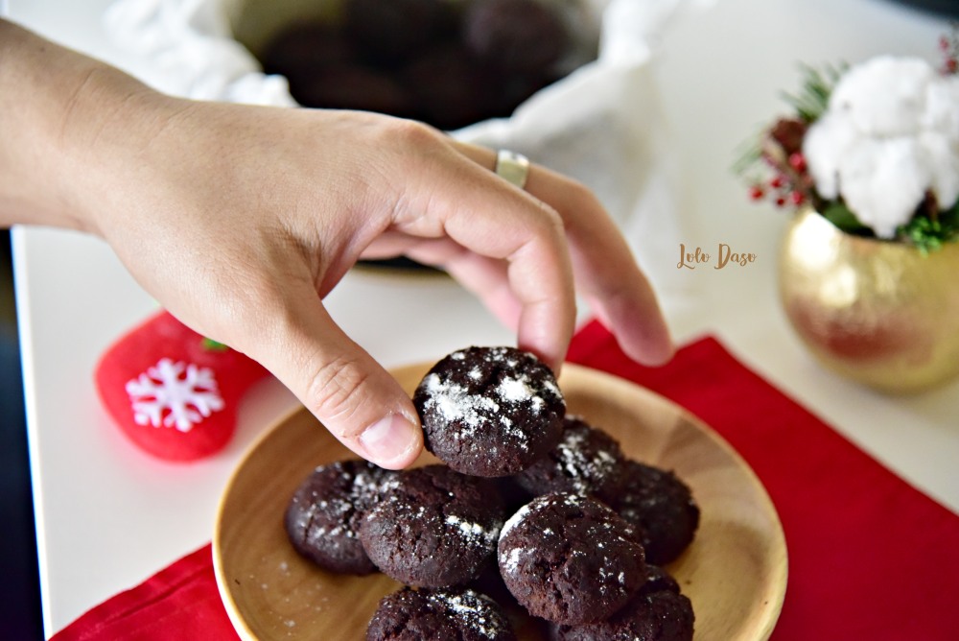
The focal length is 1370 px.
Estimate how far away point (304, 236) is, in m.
0.42
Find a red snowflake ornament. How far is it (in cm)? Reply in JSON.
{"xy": [175, 389], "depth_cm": 48.7}
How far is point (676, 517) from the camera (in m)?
0.44
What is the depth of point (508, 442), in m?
0.41
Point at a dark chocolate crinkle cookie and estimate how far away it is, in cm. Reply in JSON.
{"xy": [490, 410], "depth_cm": 41.6}
